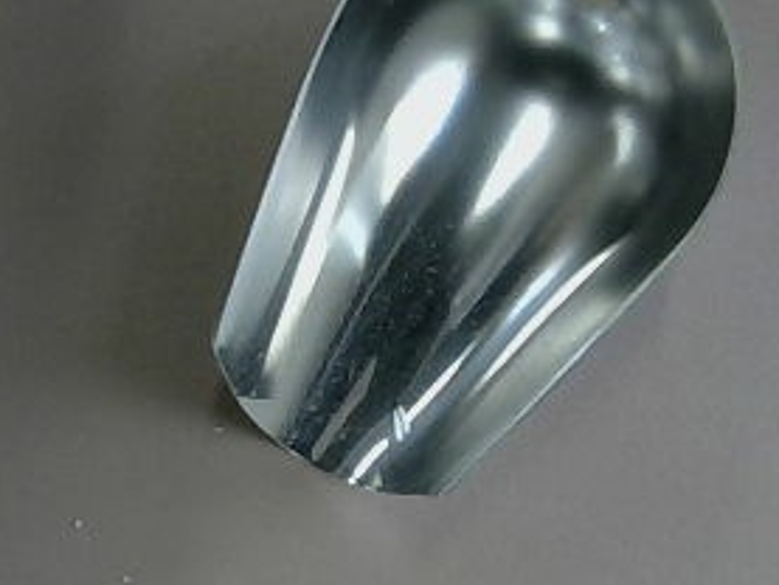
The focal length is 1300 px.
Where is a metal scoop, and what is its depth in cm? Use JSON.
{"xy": [504, 150], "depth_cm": 31.4}
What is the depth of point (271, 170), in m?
0.34
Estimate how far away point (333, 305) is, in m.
0.31
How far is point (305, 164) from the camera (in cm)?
30.6
